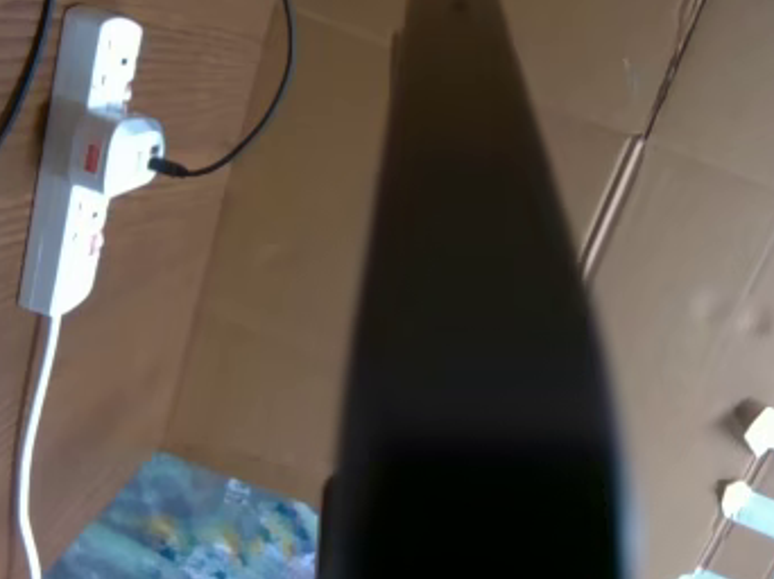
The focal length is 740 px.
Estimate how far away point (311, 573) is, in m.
1.042
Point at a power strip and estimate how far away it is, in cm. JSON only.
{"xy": [102, 141], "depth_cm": 44.7}
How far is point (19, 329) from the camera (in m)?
0.513
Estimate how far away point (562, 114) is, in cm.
84.4
